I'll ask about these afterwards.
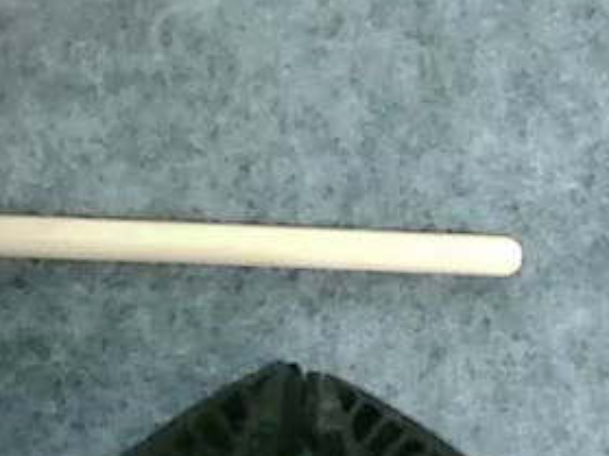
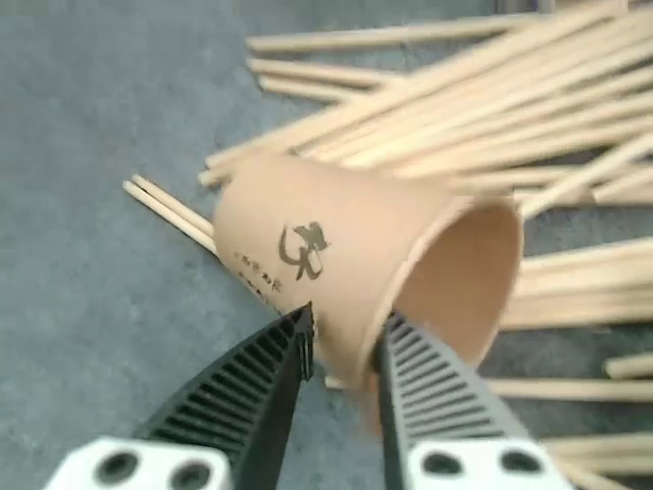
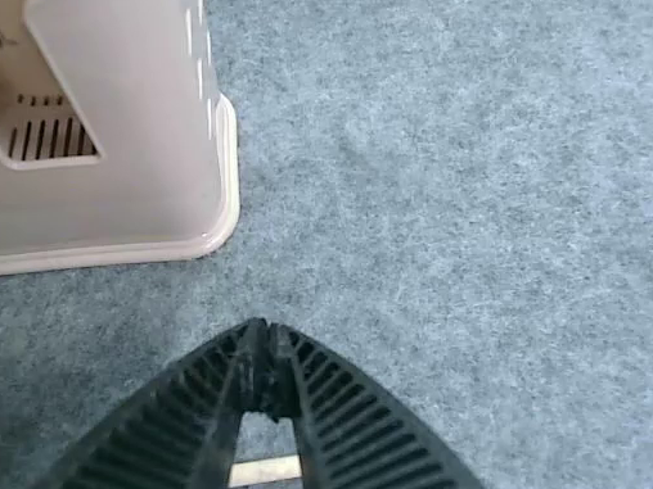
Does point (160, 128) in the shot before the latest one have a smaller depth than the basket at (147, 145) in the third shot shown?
No.

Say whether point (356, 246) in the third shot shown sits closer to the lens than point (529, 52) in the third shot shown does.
Yes.

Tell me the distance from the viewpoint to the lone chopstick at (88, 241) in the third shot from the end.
Roughly 13.8 centimetres.

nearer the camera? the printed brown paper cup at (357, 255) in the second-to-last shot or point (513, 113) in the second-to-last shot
The printed brown paper cup at (357, 255) in the second-to-last shot.

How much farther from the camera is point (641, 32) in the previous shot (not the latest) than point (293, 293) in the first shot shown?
3.1 centimetres.

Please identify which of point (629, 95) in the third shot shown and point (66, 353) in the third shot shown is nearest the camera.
Point (66, 353) in the third shot shown.

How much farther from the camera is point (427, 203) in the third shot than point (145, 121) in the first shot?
5.6 centimetres.

